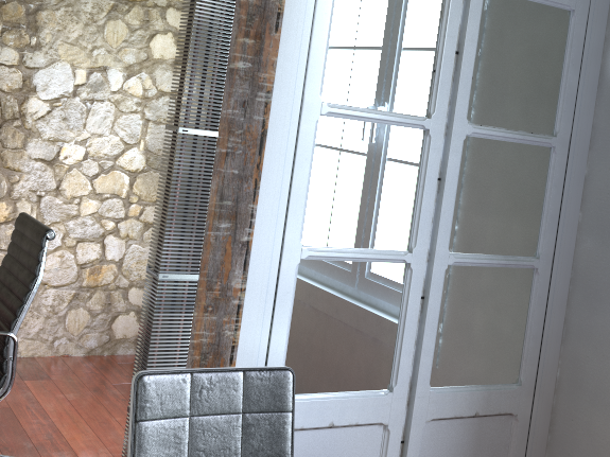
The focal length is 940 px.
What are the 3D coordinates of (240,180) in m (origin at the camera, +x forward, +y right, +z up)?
(2.66, -0.18, 0.14)

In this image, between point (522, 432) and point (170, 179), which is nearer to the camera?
point (170, 179)

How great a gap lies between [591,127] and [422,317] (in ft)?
3.06

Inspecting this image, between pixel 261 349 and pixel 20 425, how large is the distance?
82.4 inches

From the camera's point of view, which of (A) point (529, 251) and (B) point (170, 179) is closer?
(B) point (170, 179)

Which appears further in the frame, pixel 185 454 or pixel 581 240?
pixel 581 240

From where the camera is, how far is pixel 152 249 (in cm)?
265

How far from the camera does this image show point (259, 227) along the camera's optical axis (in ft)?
8.95

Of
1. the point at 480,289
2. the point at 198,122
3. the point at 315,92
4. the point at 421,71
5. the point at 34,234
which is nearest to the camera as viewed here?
the point at 198,122

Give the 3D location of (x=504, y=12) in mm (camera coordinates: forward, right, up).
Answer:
(3029, 660, 716)

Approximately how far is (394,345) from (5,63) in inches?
123

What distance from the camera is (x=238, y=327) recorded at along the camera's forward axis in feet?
9.00

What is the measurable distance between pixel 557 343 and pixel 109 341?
10.3 ft

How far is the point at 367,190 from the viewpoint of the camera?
2895 millimetres

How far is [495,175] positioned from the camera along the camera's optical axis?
313 cm

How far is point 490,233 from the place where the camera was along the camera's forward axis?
3157mm

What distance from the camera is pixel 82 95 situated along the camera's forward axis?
5.39 meters

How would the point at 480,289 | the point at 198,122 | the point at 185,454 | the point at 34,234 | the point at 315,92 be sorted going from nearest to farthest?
the point at 185,454 < the point at 198,122 < the point at 315,92 < the point at 480,289 < the point at 34,234

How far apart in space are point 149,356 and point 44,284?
3.06 meters

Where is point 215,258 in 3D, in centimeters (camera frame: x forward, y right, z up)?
(267, -25, -8)

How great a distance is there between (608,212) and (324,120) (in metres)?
1.12

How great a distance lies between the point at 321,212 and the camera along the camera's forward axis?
283 cm

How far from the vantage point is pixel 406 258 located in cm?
299
